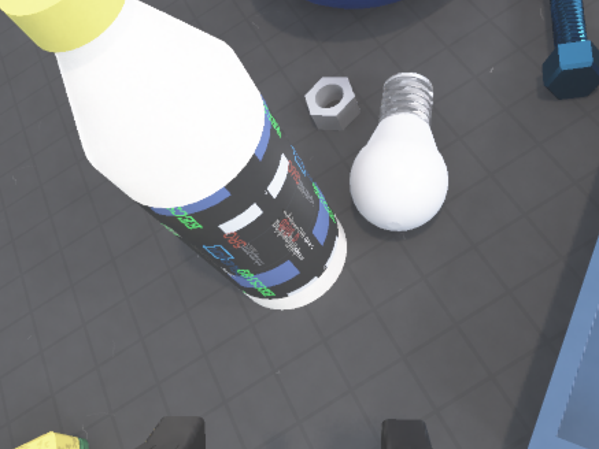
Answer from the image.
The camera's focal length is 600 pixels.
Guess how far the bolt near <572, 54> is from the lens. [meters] 0.277 m
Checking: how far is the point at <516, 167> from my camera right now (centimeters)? 28.8 cm
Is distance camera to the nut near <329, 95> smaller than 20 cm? Nope
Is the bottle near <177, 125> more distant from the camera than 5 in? Yep
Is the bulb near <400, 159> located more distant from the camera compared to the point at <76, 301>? Nope
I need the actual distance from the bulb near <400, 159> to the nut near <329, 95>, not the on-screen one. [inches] 3.9 in
